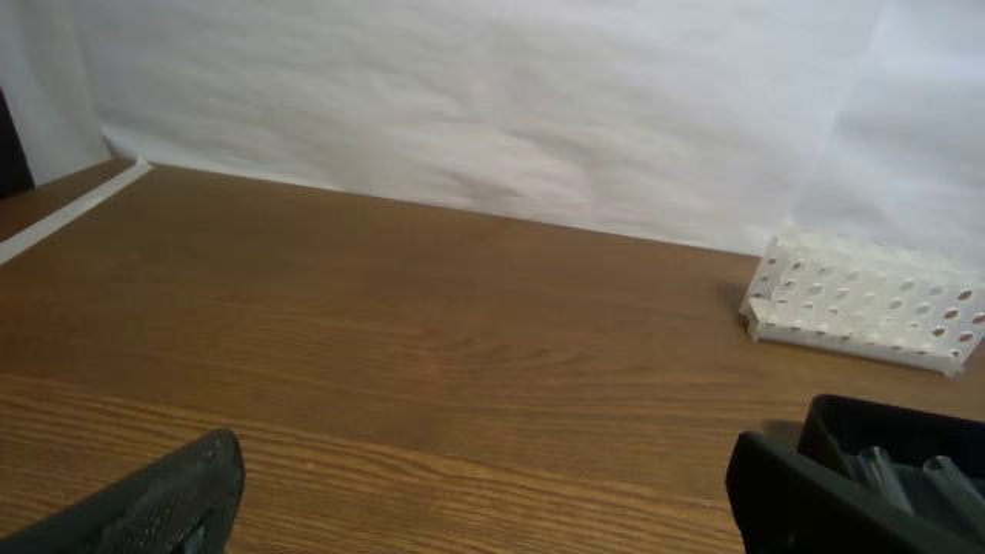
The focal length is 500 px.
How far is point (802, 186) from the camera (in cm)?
57.0
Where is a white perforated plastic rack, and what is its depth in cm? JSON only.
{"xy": [873, 300], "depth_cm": 42.8}
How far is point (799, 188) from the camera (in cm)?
57.1
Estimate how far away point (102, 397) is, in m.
0.32
